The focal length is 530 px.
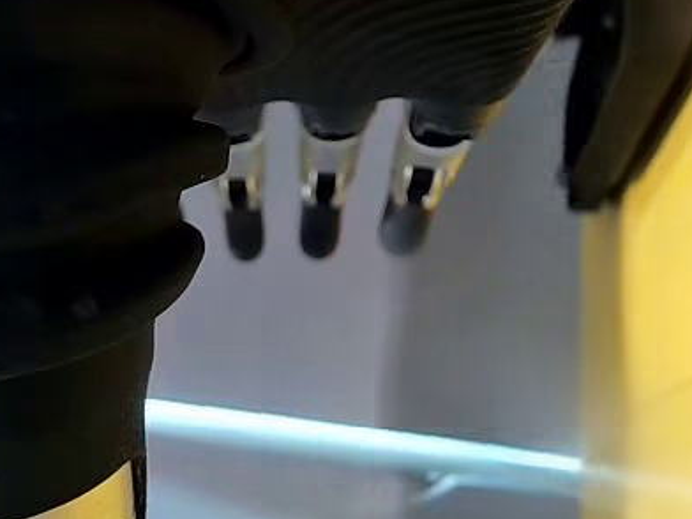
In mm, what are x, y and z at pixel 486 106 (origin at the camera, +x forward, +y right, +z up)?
(106, 24, 27)

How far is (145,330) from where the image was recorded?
2.66 inches

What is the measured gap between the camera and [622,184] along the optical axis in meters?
0.443

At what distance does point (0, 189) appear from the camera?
46 millimetres

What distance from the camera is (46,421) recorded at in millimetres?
61

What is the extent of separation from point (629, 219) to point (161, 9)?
41.6 cm

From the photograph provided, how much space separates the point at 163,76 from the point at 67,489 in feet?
0.185

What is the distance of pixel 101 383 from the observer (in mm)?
64

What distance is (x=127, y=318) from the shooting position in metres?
0.058

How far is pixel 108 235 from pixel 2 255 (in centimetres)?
1.2

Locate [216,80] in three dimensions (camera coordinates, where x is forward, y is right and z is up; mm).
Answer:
(70, -17, 23)

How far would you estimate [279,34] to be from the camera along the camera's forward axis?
65mm

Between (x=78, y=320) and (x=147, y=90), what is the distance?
26 mm

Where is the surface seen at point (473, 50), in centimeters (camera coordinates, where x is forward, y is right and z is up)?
(8.5, 1.8, 3.0)

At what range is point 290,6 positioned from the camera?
67 mm

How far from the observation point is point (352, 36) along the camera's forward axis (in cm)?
7.8
